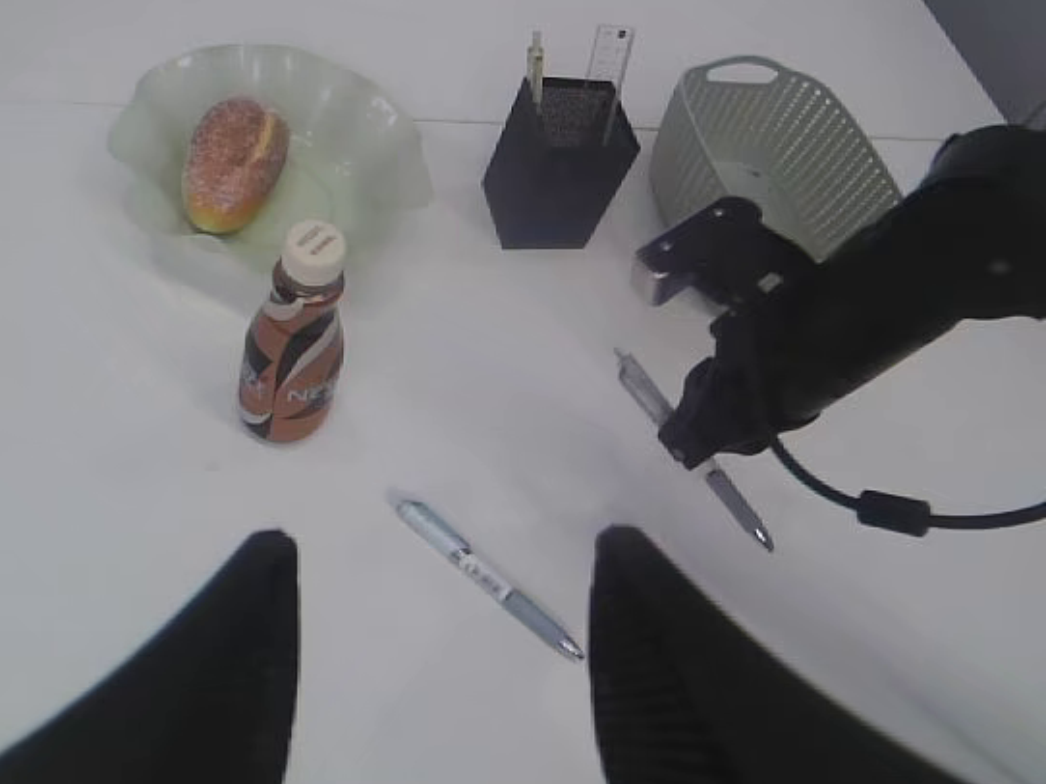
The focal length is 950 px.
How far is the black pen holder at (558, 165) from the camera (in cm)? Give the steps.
True size ≈ 13.0 cm
Edges: (526, 248), (594, 82)
Size in the image = √((594 - 526)² + (248 - 82)²) = 179 px
Depth = focal length · true size / size in the image = 950 · 13.0 / 179 = 69.0 cm
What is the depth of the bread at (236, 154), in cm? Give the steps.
True size ≈ 9.5 cm
Edges: (199, 228), (260, 107)
Size in the image = √((260 - 199)² + (228 - 107)²) = 136 px
Depth = focal length · true size / size in the image = 950 · 9.5 / 136 = 66.4 cm
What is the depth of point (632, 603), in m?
0.099
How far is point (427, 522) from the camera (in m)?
0.575
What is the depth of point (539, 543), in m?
0.593
